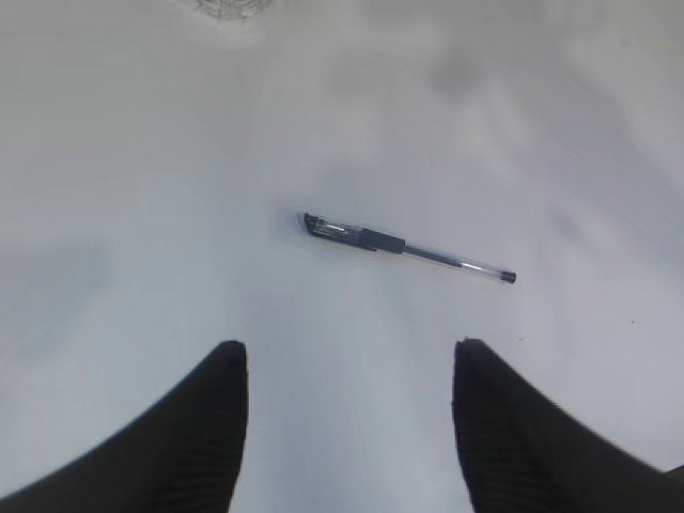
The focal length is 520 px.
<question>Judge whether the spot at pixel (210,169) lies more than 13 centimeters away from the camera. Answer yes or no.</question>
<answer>Yes</answer>
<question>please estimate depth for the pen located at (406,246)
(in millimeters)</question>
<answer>348 millimeters</answer>
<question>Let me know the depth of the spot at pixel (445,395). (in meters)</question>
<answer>0.334 meters</answer>
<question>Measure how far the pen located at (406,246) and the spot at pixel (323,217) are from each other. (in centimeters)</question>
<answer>5.9 centimeters</answer>
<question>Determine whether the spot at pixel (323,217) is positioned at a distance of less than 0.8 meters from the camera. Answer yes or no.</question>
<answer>Yes</answer>
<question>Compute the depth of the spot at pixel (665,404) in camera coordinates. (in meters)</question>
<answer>0.372 meters</answer>
